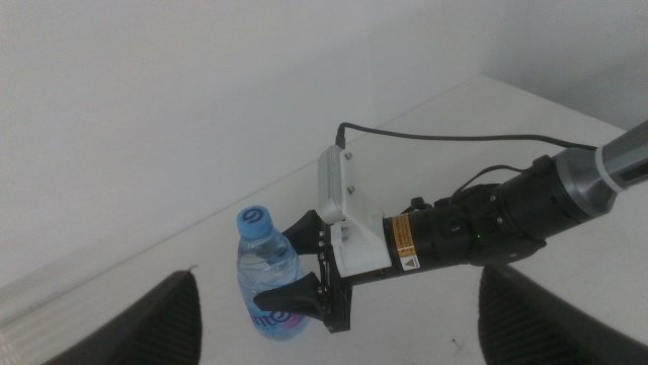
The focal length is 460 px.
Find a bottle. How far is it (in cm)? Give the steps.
Location: (268, 267)
Opposite edges: (238, 275), (302, 271)
Span in the image = √((302 - 238)² + (275 - 271)²) = 64 px
Physical span ≈ 6.3 cm
Distance from the camera = focal length · physical span / span in the image = 460 · 6.3 / 64 = 45.3 cm
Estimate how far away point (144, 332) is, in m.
0.087
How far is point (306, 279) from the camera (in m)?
0.426
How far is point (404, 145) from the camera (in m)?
0.758
